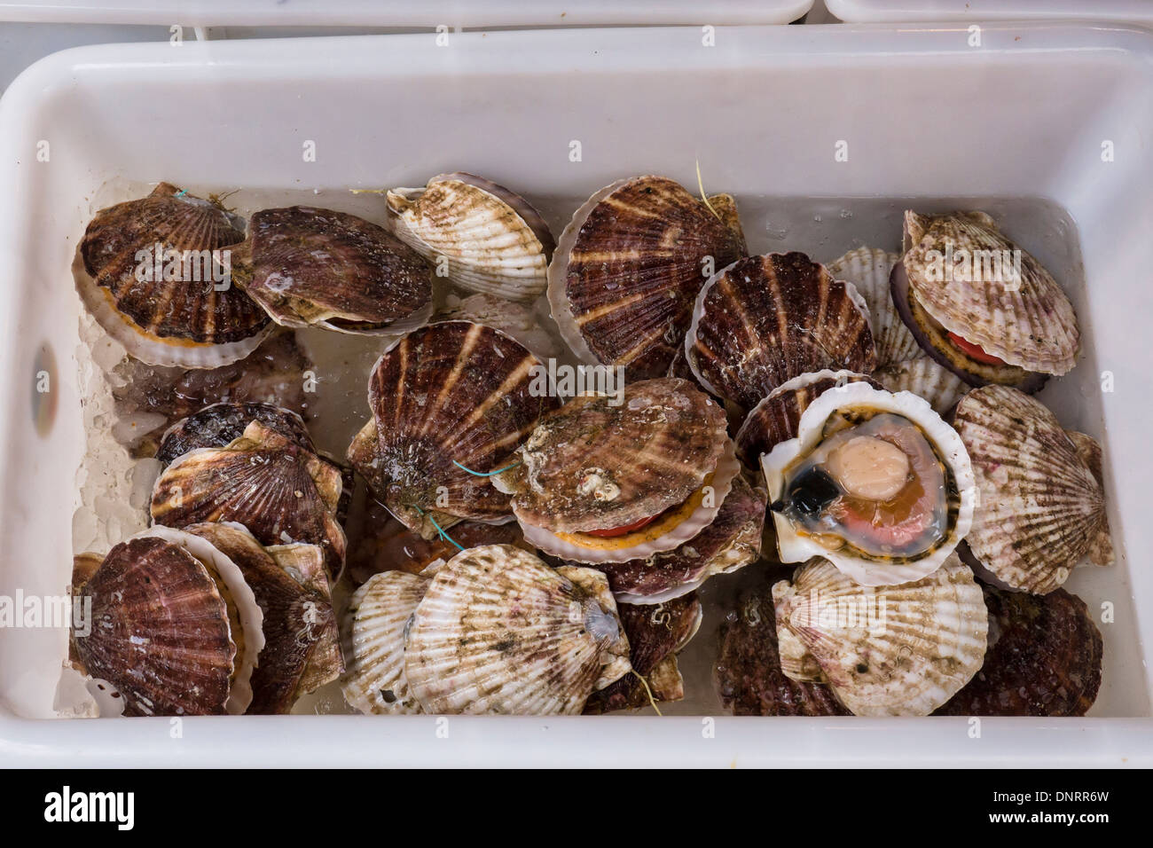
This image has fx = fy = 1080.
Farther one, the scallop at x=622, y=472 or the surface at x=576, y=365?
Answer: That would be the surface at x=576, y=365.
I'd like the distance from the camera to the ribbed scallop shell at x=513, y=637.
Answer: Approximately 20.2 inches.
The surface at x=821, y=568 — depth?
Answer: Its depth is about 21.1 inches.
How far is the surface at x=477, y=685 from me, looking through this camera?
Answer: About 20.2 inches.
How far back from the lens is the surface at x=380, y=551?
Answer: Its depth is about 23.0 inches.
